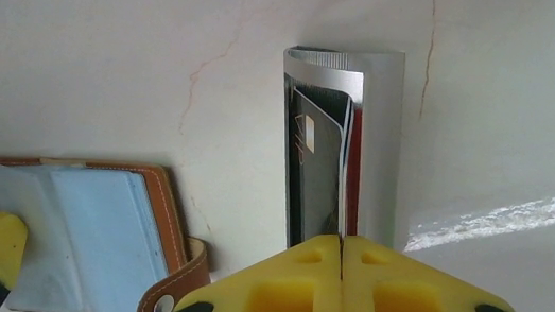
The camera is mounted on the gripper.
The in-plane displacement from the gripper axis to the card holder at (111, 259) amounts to 12.7 cm left and 10.4 cm down.
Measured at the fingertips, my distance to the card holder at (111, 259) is 19.0 cm.
